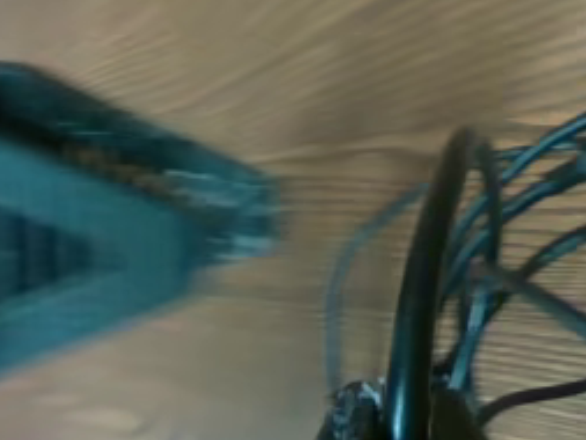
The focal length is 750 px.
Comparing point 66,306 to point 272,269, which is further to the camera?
point 272,269

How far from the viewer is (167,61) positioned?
1.731 ft

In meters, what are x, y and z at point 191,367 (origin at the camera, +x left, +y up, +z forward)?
(0.060, -0.089, 0.489)

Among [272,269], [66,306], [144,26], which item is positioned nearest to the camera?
[66,306]

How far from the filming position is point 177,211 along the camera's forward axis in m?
0.127

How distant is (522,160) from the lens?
0.920ft

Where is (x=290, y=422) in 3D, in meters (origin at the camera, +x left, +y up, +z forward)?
(-0.001, -0.105, 0.408)

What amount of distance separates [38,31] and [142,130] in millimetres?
594

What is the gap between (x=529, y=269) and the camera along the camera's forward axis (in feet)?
0.951

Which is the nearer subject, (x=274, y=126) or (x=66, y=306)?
(x=66, y=306)

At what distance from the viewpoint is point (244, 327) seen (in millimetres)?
445

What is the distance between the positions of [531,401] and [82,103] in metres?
0.203

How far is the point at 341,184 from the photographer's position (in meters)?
0.382

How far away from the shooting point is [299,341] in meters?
0.405

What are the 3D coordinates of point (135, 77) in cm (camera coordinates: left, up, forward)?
(11.1, 10.4, 56.3)

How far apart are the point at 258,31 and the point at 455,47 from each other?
0.155 meters

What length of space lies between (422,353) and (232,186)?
98 millimetres

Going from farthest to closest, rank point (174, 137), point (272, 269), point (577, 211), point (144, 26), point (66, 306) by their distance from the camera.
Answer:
1. point (144, 26)
2. point (272, 269)
3. point (577, 211)
4. point (174, 137)
5. point (66, 306)

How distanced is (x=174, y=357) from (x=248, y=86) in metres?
0.180

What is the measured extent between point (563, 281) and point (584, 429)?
0.055 m

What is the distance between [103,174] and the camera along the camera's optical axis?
0.128m

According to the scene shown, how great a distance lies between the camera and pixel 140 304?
5.07 inches
